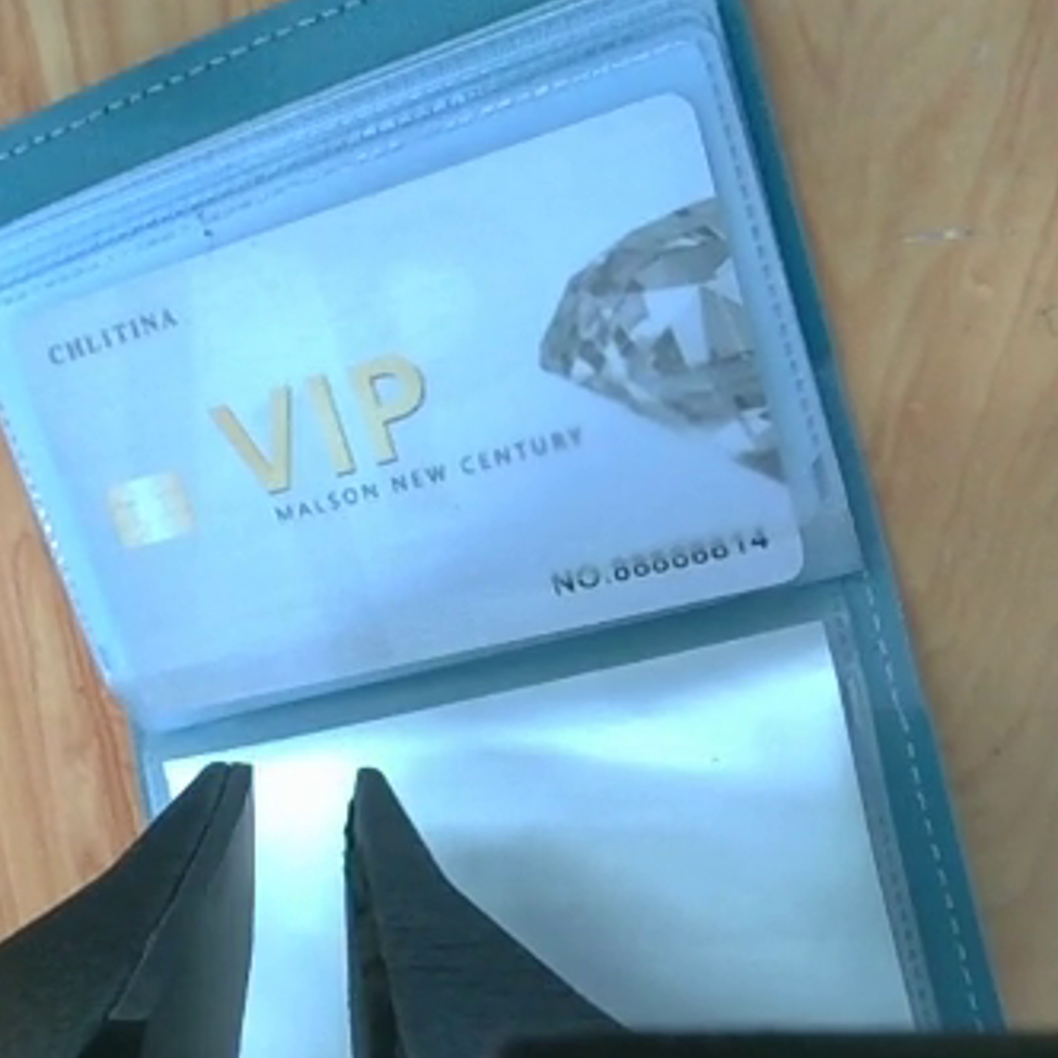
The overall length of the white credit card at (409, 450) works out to 8.8 centimetres.
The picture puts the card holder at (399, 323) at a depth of 15.5 centimetres.
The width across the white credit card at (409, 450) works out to 5.4 centimetres.
